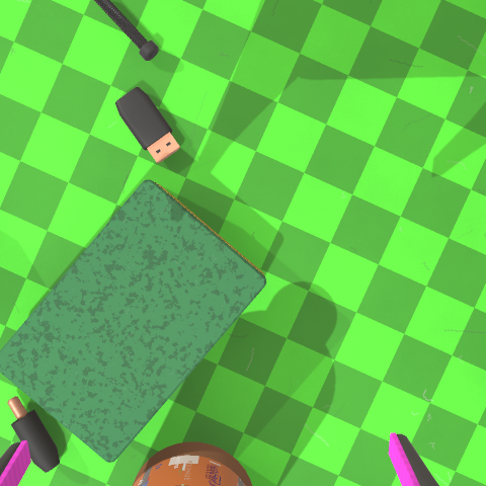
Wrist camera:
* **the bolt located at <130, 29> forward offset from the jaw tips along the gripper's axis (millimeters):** 145
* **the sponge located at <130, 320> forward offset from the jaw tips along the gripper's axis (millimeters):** 88
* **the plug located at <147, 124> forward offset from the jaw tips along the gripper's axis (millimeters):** 132
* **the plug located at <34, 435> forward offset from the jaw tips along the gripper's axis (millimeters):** 86
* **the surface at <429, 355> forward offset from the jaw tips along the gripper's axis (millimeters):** 105
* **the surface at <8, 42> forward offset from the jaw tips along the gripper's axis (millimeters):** 152
